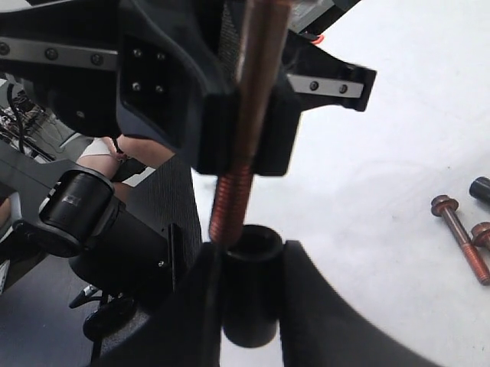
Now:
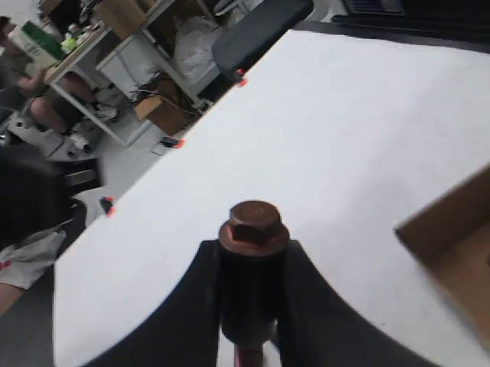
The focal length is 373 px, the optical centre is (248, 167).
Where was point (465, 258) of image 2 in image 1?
out of view
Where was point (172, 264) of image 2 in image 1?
[324, 140]
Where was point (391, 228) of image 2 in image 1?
out of view
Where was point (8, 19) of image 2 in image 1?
out of view
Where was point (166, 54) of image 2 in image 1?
out of view
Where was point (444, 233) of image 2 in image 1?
out of view
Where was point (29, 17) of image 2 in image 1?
out of view
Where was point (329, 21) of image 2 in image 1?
out of view
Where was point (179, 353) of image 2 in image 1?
on the gripper
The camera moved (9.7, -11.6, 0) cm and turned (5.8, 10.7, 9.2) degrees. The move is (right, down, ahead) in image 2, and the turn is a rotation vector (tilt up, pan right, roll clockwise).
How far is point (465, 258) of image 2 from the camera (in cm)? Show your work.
In image 1: out of view, so can't triangulate
Estimated depth ~ 26.8 cm
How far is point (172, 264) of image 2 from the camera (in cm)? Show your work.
In image 1: (324, 140)
Lens distortion: small
Corrected for the turn = (324, 140) rotated by (-5.8, -10.7, -9.2) degrees = (251, 172)
Parallax in y = 172 - 264 = -92 px
Pixels from centre = 172 - 167 = 5 px
Depth = (focal length * move down - pixels from centre * move ahead) / parallax = (373 * (-11.6) - 5 * 0) / (-92) = (-4326.8 - 0) / (-92) = -4326.8 / (-92) = 47.0 cm
